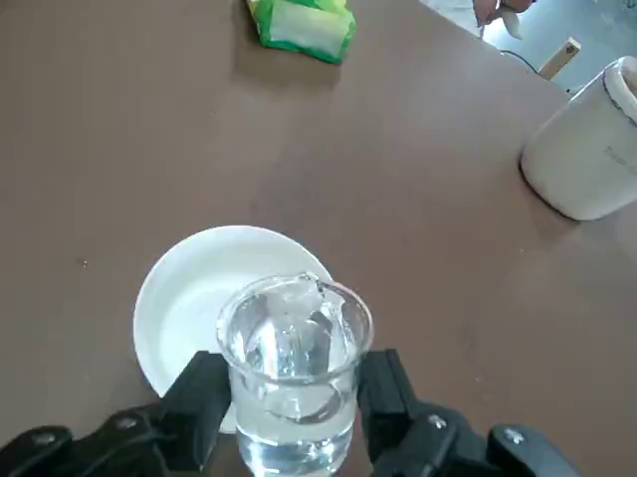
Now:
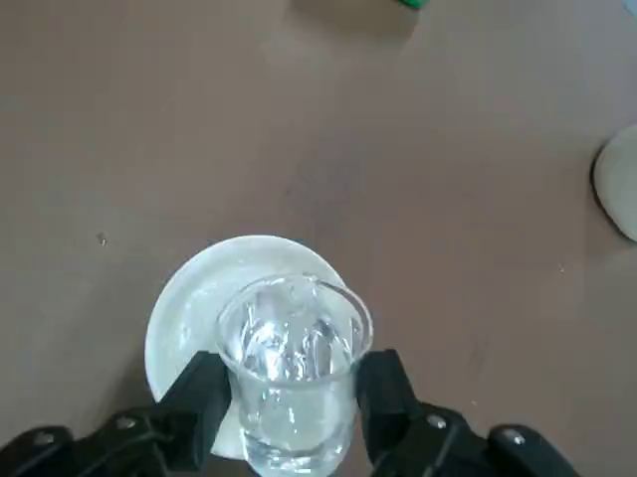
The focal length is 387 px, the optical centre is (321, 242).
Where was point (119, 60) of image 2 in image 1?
[89, 117]
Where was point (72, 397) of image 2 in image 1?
[58, 418]
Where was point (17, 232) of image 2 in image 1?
out of view
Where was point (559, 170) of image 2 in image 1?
[492, 172]
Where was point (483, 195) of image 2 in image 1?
[431, 197]
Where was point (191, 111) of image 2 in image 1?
[157, 152]
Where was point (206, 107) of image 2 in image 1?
[170, 148]
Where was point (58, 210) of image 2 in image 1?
[37, 240]
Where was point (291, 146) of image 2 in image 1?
[251, 172]
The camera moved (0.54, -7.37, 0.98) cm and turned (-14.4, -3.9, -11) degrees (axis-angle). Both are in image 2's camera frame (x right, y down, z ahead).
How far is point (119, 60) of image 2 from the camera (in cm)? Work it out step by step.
Same point in image 1: (89, 117)
Lens distortion: small
With the camera's turn undone = (89, 117) rotated by (14.4, 3.9, 11) degrees = (135, -41)
Disparity in y = -41 - 60 = -101 px
Pixels from centre = -41 - 242 = -283 px
Depth = (focal length * move down - pixels from centre * move ahead) / disparity = (387 * (-7.37) - (-283) * 0.98) / (-101) = (-2852.19 - (-277.34)) / (-101) = -2574.85 / (-101) = 25.5 cm
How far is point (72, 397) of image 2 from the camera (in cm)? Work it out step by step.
Same point in image 1: (58, 418)
Lens distortion: small
With the camera's turn undone = (58, 418) rotated by (14.4, 3.9, 11) degrees = (92, 262)
Disparity in y = 262 - 397 = -135 px
Pixels from centre = 262 - 242 = 20 px
Depth = (focal length * move down - pixels from centre * move ahead) / disparity = (387 * (-7.37) - 20 * 0.98) / (-135) = (-2852.19 - 19.6) / (-135) = -2871.79 / (-135) = 21.3 cm
